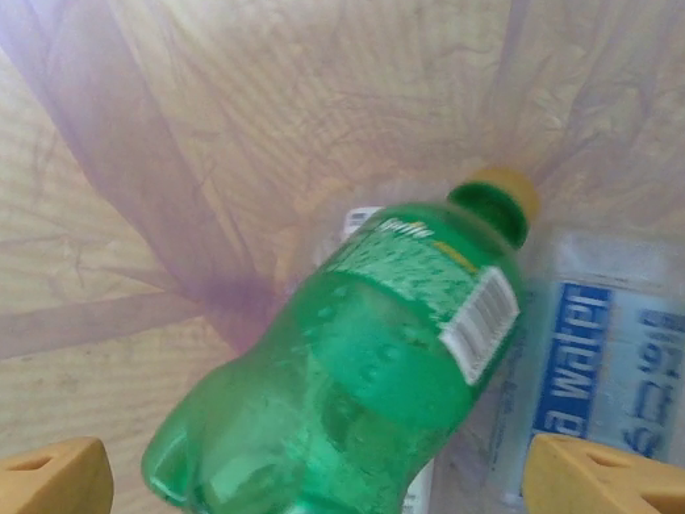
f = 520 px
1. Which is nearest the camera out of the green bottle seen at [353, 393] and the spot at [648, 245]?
green bottle seen at [353, 393]
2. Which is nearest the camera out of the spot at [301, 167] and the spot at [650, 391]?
spot at [650, 391]
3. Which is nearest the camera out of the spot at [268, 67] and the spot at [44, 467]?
spot at [44, 467]
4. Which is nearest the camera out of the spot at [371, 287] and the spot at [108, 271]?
spot at [371, 287]
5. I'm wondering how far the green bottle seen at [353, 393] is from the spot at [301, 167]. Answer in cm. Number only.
13.2
